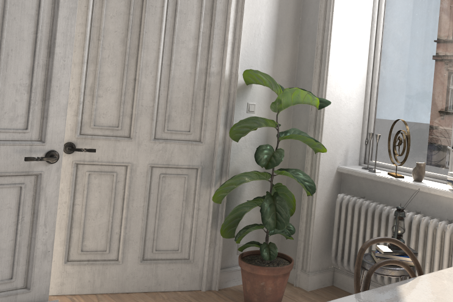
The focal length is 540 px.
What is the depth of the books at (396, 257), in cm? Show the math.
Endpoints: (374, 253), (412, 261)
True size ≈ 23.6 cm
Size in pixels = √((412 − 374)² + (261 − 253)²) = 39 px
Depth = focal length × true size / size in pixels = 540 × 23.6 / 39 = 326.8 cm
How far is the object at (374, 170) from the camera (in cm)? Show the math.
Endpoints: (376, 134), (371, 172)
True size ≈ 29.5 cm
Size in pixels = √((376 − 371)² + (172 − 134)²) = 38 px
Depth = focal length × true size / size in pixels = 540 × 29.5 / 38 = 419.2 cm
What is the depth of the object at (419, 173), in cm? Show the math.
Endpoints: (419, 162), (418, 182)
True size ≈ 14.1 cm
Size in pixels = √((419 − 418)² + (182 − 162)²) = 20 px
Depth = focal length × true size / size in pixels = 540 × 14.1 / 20 = 380.7 cm
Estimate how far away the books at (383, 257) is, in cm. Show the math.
Endpoints: (372, 256), (411, 260)
True size ≈ 24.0 cm
Size in pixels = √((411 − 372)² + (260 − 256)²) = 39 px
Depth = focal length × true size / size in pixels = 540 × 24.0 / 39 = 332.3 cm
